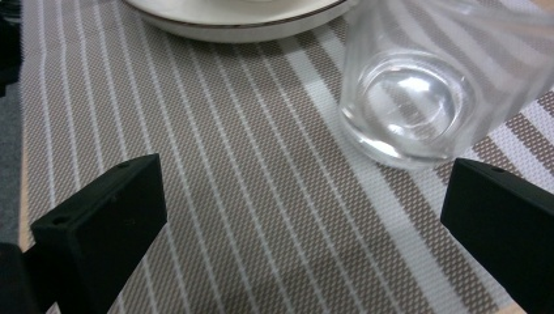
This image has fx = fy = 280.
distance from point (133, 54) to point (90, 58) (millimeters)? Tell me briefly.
The vector from point (133, 54) to point (90, 58) has a length of 28 mm.
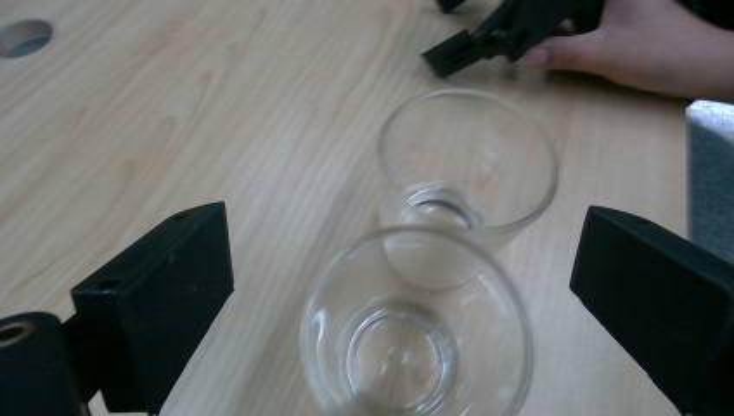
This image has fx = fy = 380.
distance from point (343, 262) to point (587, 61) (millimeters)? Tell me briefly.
The vector from point (343, 262) to point (587, 61) has a length of 217 mm.
